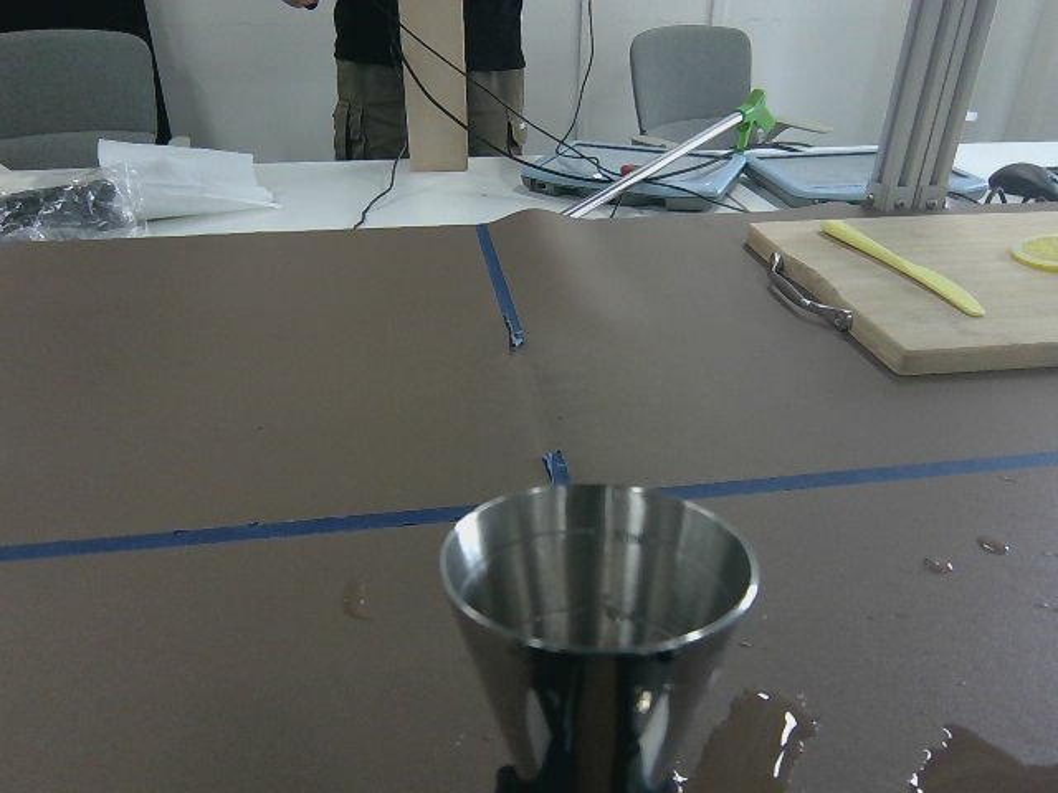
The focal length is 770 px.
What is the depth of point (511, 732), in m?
0.175
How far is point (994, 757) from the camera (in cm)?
23.7
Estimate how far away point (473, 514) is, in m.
0.194
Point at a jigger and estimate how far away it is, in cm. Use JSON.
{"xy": [600, 595], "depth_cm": 20.3}
